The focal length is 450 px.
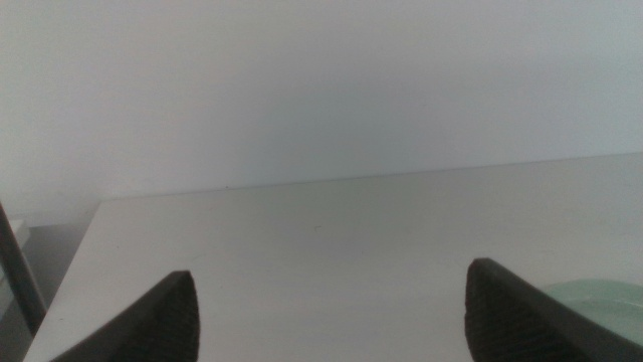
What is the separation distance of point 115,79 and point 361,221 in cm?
36.5

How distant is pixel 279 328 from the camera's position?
1.438ft

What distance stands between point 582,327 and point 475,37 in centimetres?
60.0

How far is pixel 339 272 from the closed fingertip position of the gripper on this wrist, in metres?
0.39

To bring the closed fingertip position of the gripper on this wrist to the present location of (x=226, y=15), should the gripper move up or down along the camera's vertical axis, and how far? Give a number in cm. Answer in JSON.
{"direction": "up", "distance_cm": 23.7}

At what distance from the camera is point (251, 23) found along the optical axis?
22.58 inches

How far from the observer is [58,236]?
68.3cm

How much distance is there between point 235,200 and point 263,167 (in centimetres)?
6.4

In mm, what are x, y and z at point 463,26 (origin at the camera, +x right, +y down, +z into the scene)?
(183, -209, 608)

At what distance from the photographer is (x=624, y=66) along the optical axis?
66.2 centimetres

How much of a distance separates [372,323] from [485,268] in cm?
35.1

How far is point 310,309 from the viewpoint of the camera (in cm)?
45.8

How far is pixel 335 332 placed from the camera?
431 millimetres

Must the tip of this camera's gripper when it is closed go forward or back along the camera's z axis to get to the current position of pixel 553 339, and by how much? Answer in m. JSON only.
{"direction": "back", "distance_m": 0.040}

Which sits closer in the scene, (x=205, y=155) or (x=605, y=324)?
(x=605, y=324)

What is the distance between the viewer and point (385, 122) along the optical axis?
2.162ft

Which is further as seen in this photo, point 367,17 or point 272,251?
point 367,17

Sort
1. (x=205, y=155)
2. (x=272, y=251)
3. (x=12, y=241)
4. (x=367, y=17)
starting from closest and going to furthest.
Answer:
(x=12, y=241) → (x=272, y=251) → (x=367, y=17) → (x=205, y=155)

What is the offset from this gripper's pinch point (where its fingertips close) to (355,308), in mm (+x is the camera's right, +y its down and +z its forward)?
(25, 97, 338)

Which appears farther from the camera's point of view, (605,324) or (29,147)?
(29,147)

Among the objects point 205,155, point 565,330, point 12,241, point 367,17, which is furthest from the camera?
point 205,155

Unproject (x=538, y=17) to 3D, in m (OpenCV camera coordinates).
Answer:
(0.284, -0.223, 0.614)

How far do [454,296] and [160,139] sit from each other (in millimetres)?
433

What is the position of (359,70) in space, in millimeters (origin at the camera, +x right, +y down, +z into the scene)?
(45, -153, 619)

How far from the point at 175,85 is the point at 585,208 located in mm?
566

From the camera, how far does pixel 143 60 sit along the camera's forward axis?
57.9cm

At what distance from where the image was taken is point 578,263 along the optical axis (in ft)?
1.67
